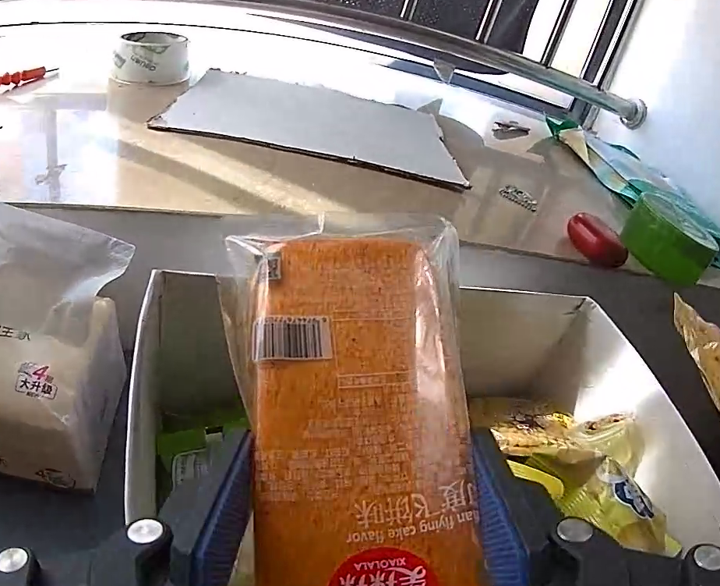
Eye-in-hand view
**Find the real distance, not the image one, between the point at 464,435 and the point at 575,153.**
approximately 67.1 cm

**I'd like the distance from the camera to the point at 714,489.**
approximately 20.2 cm

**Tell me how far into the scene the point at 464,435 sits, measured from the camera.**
approximately 11.9 cm

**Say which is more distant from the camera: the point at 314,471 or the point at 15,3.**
the point at 15,3

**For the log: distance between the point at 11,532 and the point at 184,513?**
approximately 21.9 cm

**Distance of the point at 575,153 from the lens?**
approximately 66.2 cm

